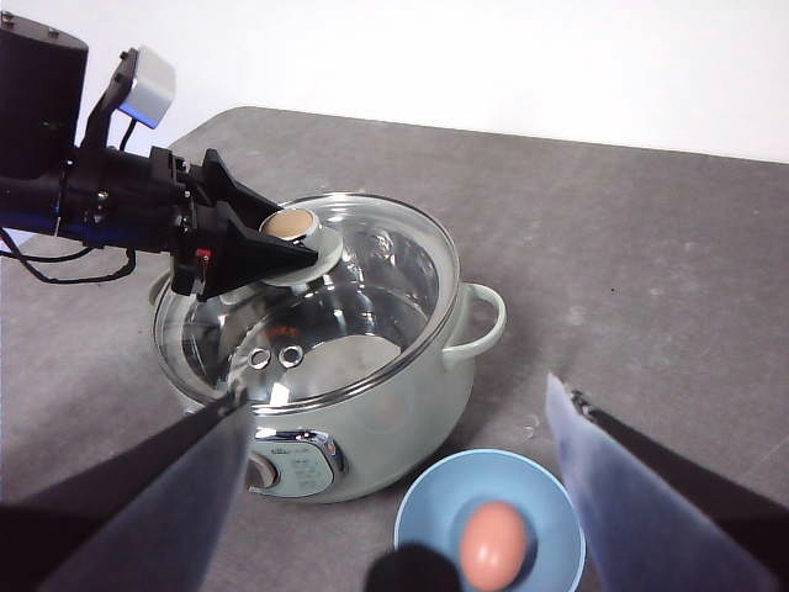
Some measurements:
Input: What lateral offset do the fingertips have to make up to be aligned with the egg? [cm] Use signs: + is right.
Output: 5.8
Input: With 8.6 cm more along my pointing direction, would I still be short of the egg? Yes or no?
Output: Yes
